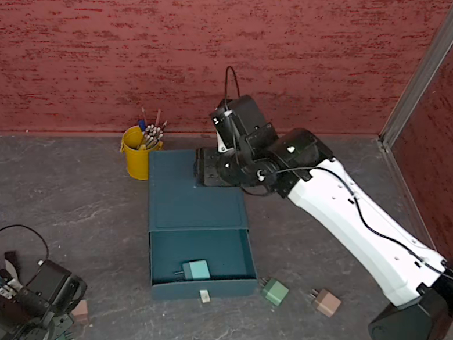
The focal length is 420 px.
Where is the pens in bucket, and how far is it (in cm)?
(154, 133), 100.4 cm
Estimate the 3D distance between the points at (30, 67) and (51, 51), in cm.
7.8
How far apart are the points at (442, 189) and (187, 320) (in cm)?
70.4
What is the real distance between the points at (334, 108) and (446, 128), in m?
0.277
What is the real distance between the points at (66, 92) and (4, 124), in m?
0.238
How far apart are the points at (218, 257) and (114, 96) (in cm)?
57.4
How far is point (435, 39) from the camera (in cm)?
101.3
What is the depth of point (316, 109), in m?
1.200
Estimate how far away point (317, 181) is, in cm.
50.9
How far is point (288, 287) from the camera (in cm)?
92.2
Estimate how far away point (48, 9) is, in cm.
96.6
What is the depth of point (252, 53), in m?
1.054
